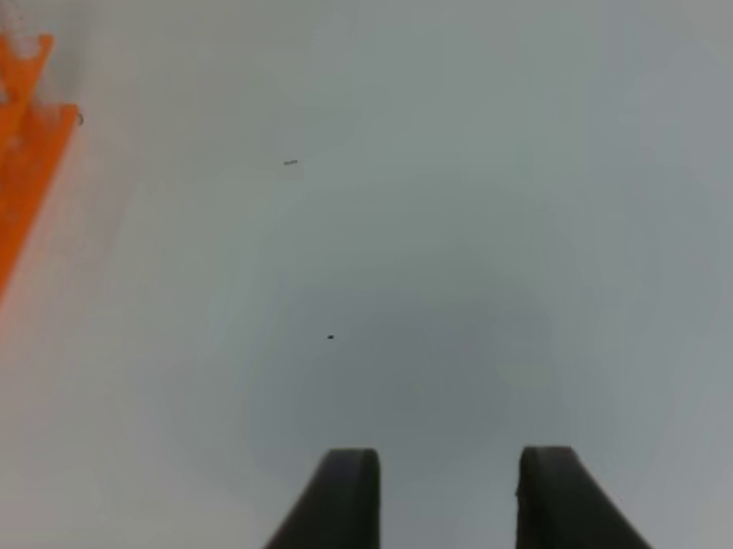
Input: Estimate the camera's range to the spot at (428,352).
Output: 46.8cm or so.
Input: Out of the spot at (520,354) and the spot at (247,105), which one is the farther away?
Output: The spot at (247,105) is deeper.
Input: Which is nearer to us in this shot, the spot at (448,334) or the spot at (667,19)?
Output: Closer: the spot at (448,334)
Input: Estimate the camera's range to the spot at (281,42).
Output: About 62.7cm from the camera.
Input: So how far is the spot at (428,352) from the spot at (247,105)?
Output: Roughly 20.3cm in a straight line.
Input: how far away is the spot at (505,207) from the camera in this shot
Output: The depth is 52.8cm.
